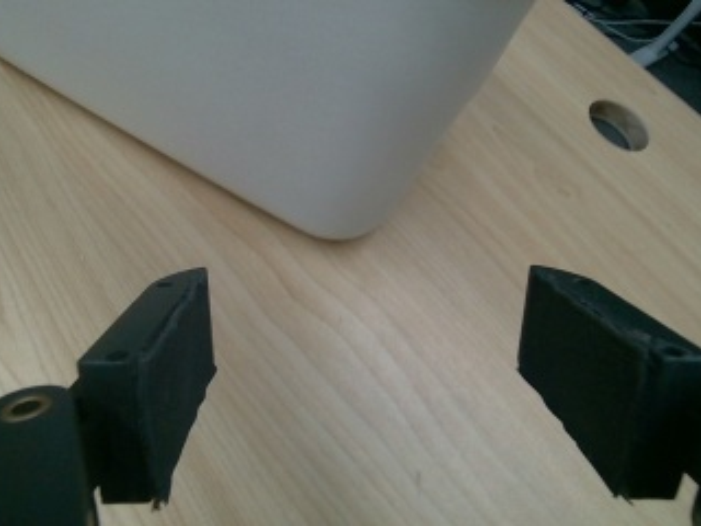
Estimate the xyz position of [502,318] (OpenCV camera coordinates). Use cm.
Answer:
(7.9, 2.9, 25.2)

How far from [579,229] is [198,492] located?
0.843 feet

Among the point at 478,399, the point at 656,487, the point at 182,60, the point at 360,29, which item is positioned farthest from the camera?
the point at 478,399

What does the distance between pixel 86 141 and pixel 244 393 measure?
0.493 ft

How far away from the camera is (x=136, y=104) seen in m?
0.206

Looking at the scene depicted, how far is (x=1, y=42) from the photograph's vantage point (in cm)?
21.7

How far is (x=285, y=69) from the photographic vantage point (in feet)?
0.507

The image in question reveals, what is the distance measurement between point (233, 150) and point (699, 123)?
0.388 meters

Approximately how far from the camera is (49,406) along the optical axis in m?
0.061

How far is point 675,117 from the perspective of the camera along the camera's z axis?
39.0 centimetres

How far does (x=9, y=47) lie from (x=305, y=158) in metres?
0.159

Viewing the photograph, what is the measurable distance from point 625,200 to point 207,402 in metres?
0.292

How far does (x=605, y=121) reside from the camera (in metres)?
0.389

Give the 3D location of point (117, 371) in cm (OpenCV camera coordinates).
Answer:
(-3.2, 1.5, 6.3)

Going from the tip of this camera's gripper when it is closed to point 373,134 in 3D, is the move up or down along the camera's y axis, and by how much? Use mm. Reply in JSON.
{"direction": "up", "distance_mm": 53}

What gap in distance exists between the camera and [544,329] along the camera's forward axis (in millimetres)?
93

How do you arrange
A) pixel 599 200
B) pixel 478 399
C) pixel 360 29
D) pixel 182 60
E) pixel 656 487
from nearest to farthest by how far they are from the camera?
pixel 656 487
pixel 360 29
pixel 182 60
pixel 478 399
pixel 599 200

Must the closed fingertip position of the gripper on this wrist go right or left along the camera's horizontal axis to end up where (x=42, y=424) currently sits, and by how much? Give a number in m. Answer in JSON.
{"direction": "left", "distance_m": 0.042}

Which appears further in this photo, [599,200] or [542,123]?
[542,123]

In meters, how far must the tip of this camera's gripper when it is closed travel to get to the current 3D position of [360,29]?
0.076

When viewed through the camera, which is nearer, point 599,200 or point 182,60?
point 182,60

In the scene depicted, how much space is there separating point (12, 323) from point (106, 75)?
0.111 meters

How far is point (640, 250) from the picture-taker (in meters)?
0.305

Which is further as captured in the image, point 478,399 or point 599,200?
point 599,200

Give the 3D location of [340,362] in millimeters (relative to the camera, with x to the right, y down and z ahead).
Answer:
(-5, 45, 216)

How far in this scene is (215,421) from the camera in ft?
0.620

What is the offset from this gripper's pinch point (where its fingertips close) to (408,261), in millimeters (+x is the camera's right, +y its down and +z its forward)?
(27, -9, 139)
